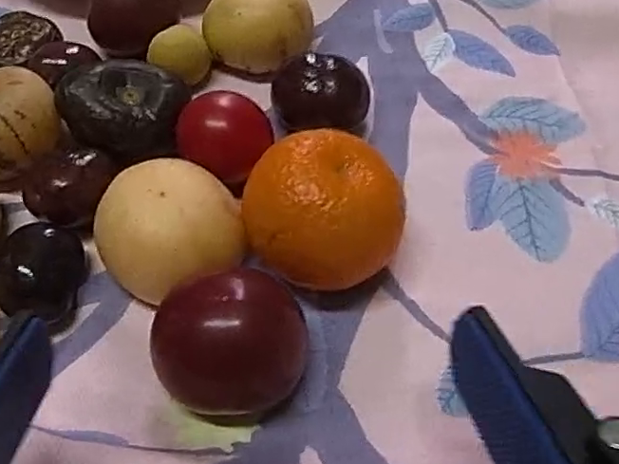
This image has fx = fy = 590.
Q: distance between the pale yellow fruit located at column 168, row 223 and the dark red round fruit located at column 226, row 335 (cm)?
3.9

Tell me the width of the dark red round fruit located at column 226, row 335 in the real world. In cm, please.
3.8

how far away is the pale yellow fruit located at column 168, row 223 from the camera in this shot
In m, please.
0.157

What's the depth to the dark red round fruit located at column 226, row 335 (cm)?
12.9

